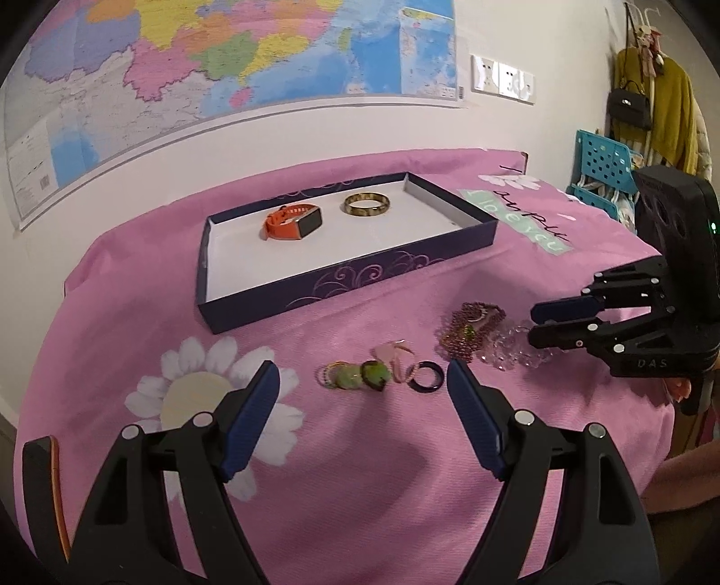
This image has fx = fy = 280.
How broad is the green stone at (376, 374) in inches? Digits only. 0.8
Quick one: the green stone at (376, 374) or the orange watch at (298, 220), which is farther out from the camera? orange watch
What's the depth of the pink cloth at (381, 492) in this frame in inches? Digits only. 4.4
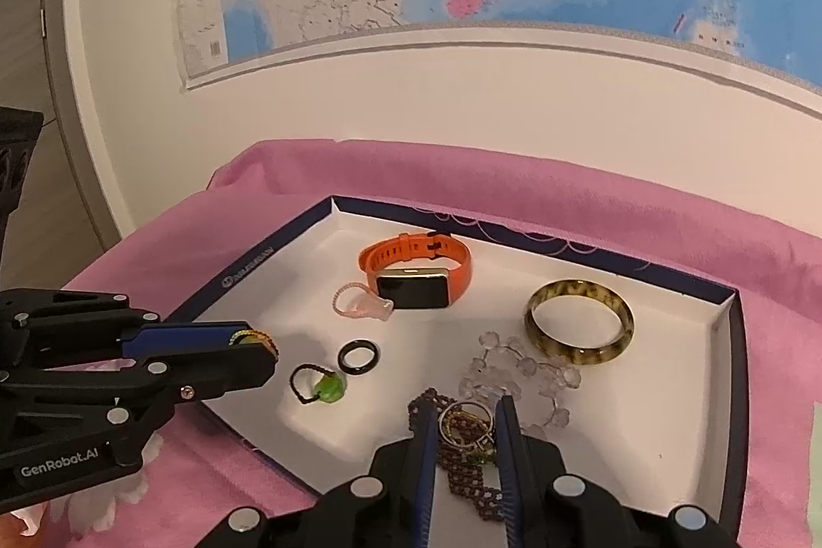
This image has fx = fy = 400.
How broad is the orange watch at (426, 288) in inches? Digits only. 2.5
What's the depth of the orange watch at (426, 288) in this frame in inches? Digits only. 8.8
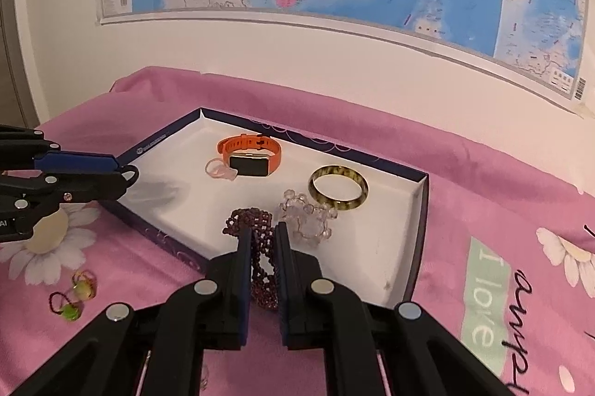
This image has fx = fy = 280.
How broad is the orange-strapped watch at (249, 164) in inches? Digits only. 2.6
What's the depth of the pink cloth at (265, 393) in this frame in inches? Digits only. 5.2
